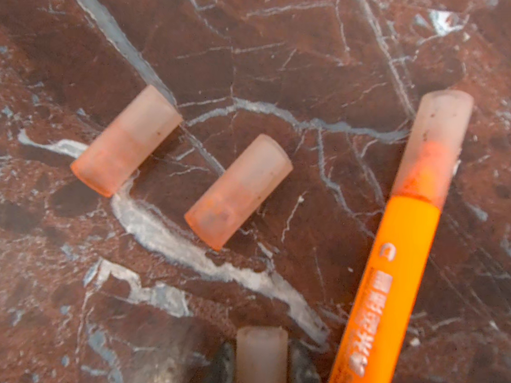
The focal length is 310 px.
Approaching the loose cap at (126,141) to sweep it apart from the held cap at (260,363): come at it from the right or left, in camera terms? right
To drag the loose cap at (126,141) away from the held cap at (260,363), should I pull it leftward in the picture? yes
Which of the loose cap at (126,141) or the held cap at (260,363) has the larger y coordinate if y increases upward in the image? the loose cap
